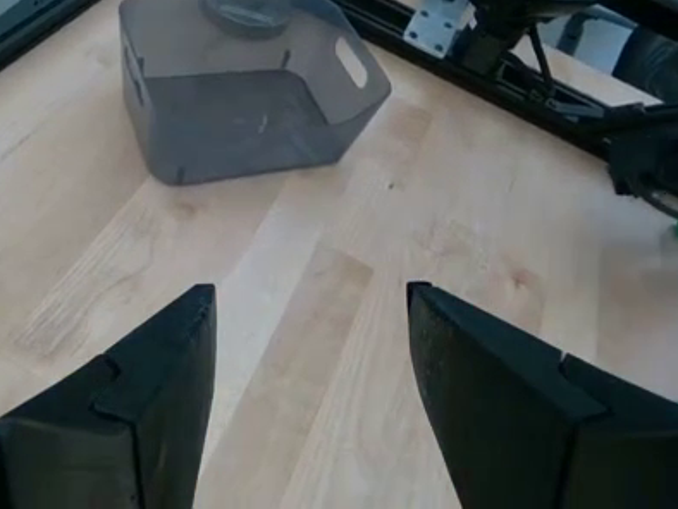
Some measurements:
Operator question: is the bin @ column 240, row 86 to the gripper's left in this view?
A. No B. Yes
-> B.
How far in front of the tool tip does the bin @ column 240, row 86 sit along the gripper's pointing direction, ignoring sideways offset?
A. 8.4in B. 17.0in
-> B.
